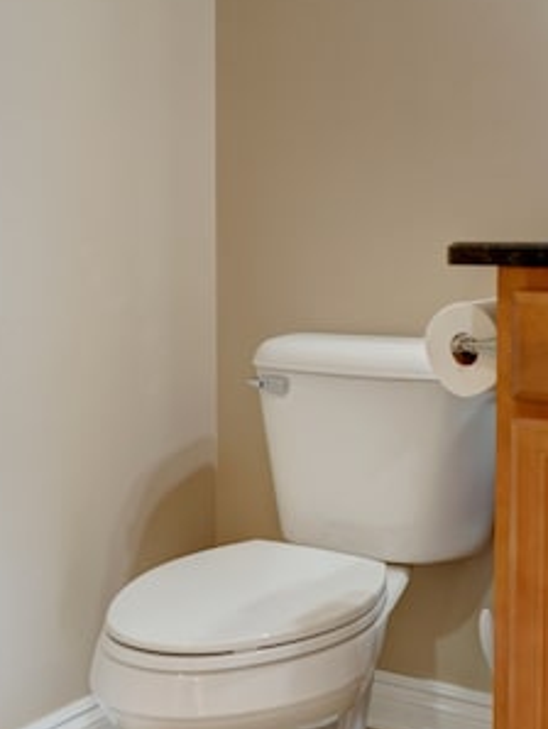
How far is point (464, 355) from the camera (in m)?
1.393
